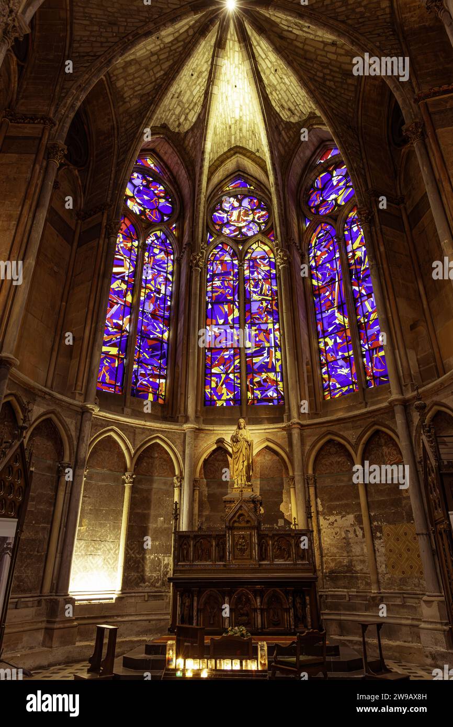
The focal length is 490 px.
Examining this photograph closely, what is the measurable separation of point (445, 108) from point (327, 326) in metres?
6.10

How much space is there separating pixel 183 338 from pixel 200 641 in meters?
9.33

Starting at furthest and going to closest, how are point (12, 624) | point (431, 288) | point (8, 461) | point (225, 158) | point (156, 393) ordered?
point (225, 158)
point (156, 393)
point (431, 288)
point (12, 624)
point (8, 461)

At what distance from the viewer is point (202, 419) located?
1376 cm

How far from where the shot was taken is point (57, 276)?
490 inches

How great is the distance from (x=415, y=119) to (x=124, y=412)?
9.64 metres

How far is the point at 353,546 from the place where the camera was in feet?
37.3

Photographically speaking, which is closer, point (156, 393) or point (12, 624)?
point (12, 624)

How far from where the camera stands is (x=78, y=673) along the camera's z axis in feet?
25.4

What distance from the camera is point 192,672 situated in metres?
5.31

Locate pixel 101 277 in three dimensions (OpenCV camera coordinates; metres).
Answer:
(-3.21, -2.21, 12.64)

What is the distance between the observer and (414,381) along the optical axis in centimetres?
1068

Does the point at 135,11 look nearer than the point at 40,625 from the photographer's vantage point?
No

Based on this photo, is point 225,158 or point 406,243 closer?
point 406,243

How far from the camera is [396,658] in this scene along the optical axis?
9.18m

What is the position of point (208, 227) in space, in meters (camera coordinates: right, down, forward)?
(-0.60, -4.69, 17.02)

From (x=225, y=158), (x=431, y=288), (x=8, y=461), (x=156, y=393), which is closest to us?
(x=8, y=461)

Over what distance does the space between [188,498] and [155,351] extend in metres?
4.48

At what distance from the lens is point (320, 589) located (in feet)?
37.5

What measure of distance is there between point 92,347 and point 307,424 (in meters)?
5.79

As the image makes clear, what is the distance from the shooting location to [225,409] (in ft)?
46.5

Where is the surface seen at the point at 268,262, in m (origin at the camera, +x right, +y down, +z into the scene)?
(1.40, -3.36, 16.36)

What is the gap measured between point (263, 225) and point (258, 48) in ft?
17.5
